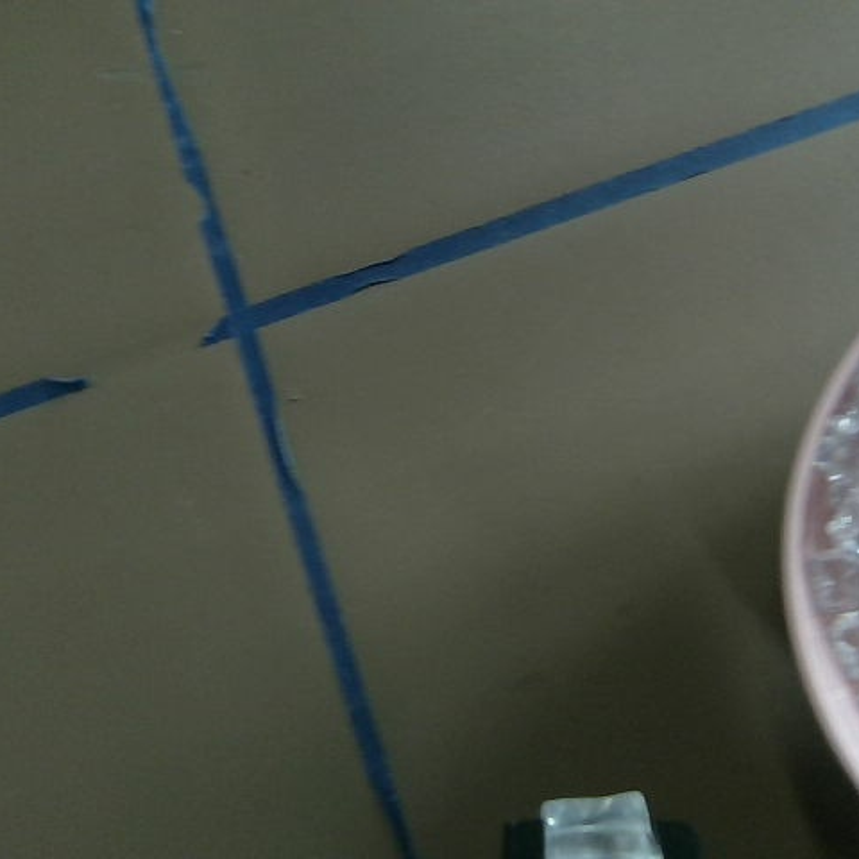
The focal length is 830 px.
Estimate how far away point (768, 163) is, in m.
0.315
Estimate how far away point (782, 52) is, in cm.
31.4
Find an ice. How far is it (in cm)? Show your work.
Position in the image: (591, 827)
Edge pixels: (544, 824), (650, 824)
Apparent span = 650 - 544 = 106 px
True span ~ 1.8 cm
Depth = focal length * true span / apparent span = 830 * 1.8 / 106 = 14.1 cm
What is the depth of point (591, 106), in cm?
32.4
